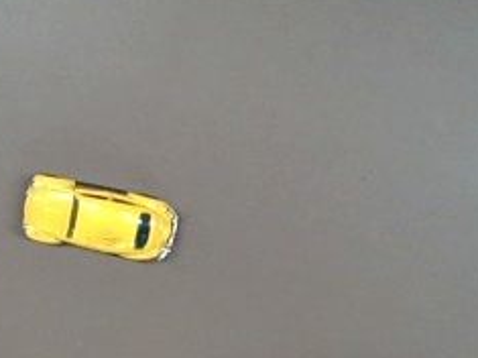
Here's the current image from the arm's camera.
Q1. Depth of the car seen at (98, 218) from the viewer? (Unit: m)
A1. The depth is 0.546 metres.

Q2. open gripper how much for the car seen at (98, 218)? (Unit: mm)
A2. About 46 millimetres.

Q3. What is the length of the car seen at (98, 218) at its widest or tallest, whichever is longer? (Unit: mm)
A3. About 111 millimetres.

